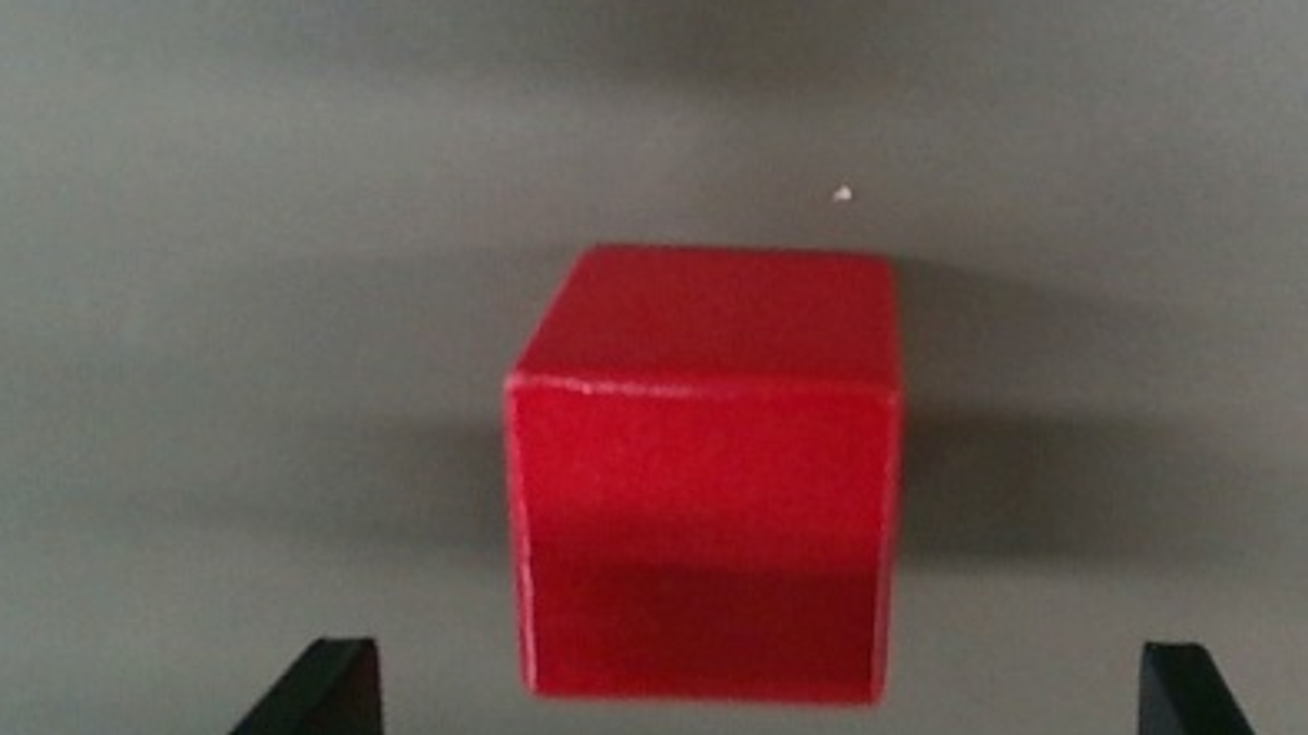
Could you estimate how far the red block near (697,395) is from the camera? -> approx. 15.8 cm
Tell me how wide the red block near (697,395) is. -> approx. 4.8 cm
